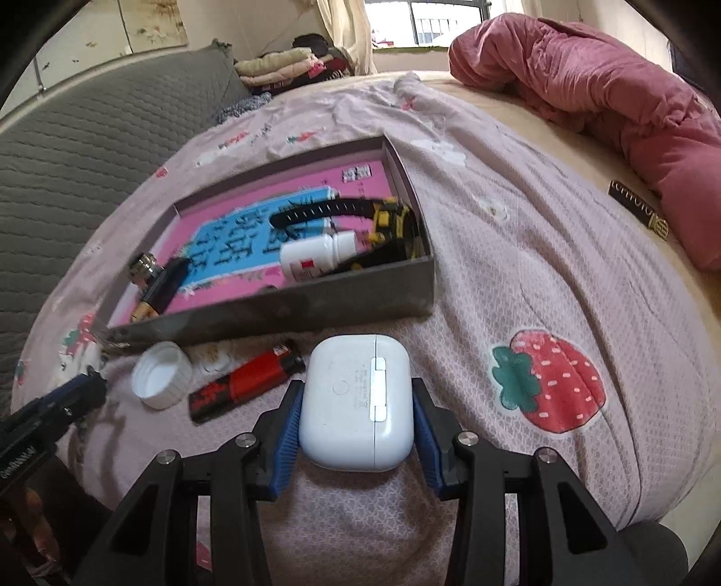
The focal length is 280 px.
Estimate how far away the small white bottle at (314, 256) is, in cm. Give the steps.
True size ≈ 4.6 cm
Opposite edges: (281, 264), (356, 247)
Apparent size = sqrt((356 - 281)^2 + (264 - 247)^2) = 77 px
Distance from the camera = focal length * true size / apparent size = 280 * 4.6 / 77 = 16.7 cm
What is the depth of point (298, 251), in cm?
15.8
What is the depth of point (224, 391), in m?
0.14
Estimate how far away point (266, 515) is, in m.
0.10
